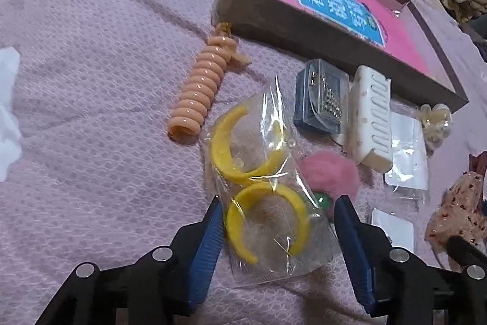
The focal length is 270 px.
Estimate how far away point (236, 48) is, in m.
0.164
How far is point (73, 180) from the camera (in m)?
0.098
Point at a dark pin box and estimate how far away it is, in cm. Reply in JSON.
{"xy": [319, 97], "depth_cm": 17.0}
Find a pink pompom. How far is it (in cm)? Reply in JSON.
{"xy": [330, 174], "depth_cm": 13.5}
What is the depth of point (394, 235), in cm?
15.7
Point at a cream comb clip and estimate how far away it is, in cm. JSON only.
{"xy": [372, 117], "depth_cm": 16.9}
